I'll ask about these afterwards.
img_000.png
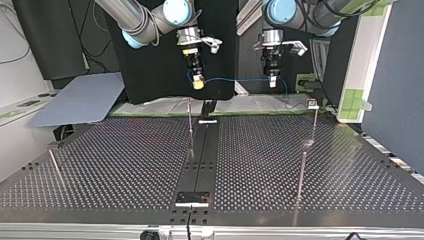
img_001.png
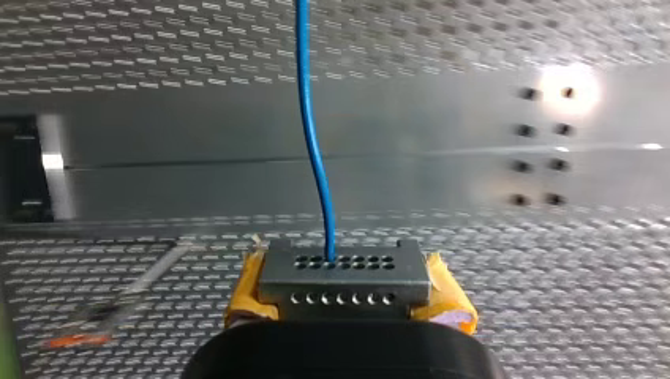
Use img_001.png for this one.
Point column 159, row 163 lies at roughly 42.9 cm from the camera.
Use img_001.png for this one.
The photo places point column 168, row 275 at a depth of 45.6 cm.
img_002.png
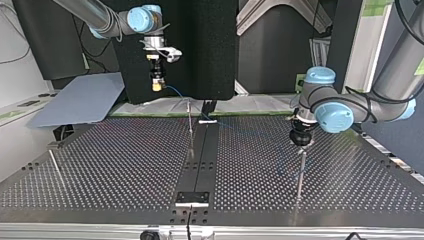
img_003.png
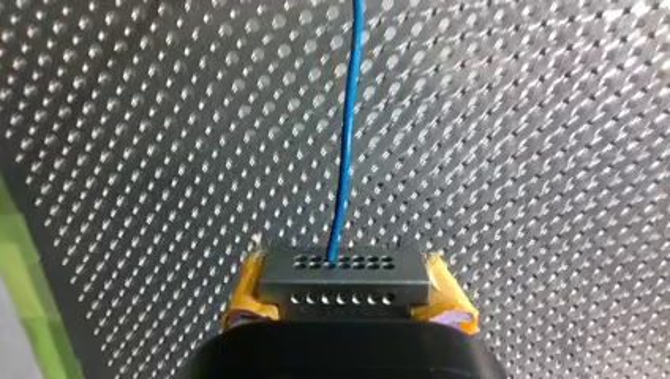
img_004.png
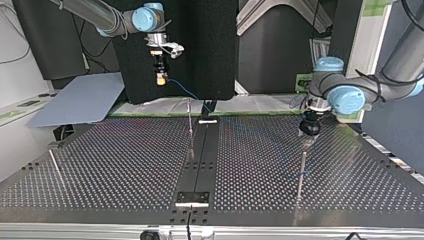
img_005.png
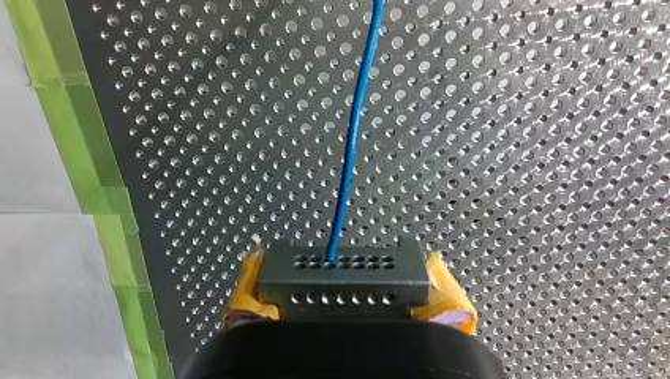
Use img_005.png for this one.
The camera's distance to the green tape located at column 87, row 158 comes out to 42.6 cm.
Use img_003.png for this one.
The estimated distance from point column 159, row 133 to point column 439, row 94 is 22.6 cm.
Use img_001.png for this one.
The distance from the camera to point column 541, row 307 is 43.7 cm.
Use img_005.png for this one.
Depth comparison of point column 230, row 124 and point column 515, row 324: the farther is point column 515, row 324.
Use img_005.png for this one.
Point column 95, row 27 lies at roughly 37.8 cm from the camera.
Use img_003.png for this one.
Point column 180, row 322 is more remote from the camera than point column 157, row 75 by 9.7 cm.
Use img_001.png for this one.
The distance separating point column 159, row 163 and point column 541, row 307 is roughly 37.1 cm.
